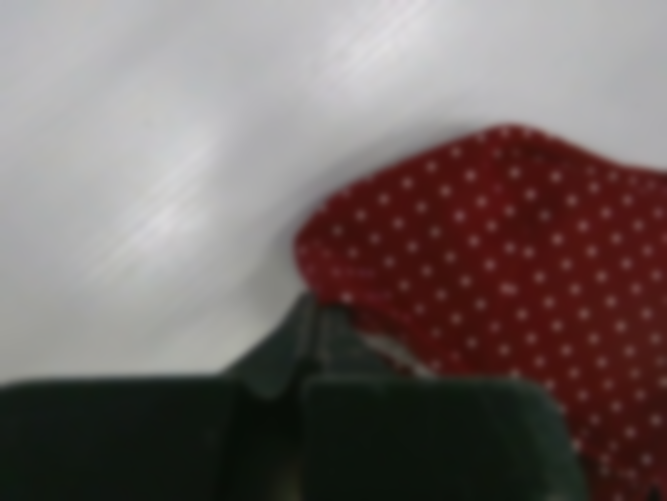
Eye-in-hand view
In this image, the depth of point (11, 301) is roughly 18.2cm.
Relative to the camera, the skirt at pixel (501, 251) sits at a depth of 19.0cm.
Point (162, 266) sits 19.0cm from the camera.
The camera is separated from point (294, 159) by 18.8cm.
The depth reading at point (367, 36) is 18.0cm.
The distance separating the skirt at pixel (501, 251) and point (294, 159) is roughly 10.6cm.
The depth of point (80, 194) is 17.5cm.
